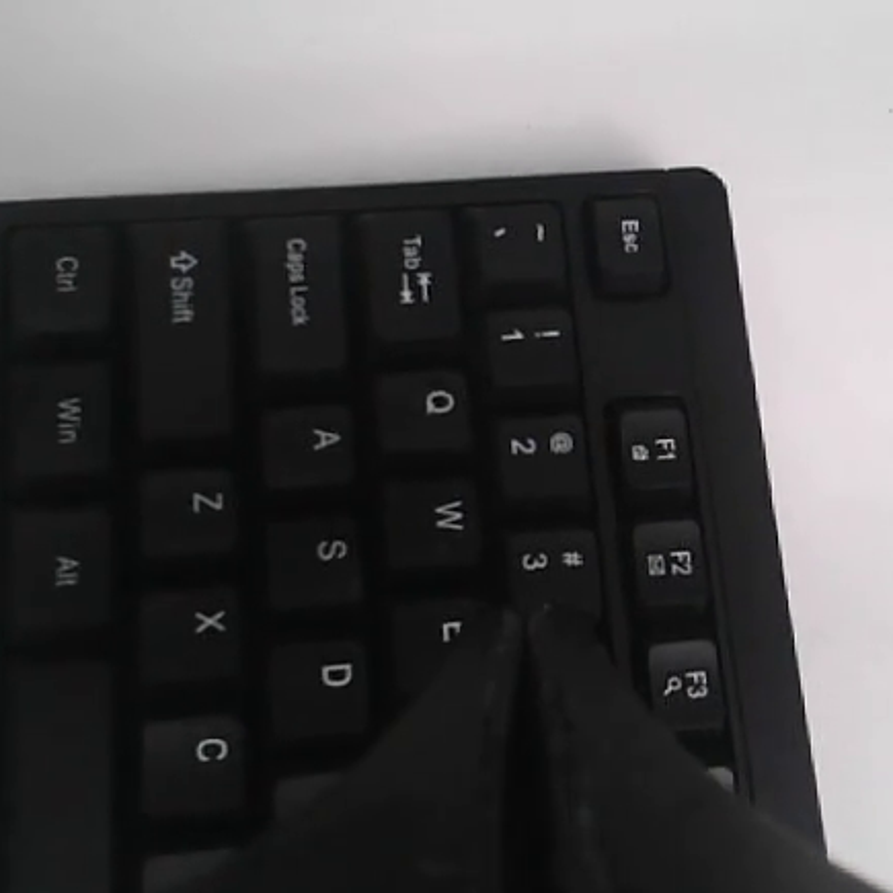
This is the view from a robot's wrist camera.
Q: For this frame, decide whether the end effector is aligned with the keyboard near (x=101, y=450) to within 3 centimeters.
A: No.
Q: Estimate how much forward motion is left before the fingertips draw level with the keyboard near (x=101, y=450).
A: About 2.0 inches.
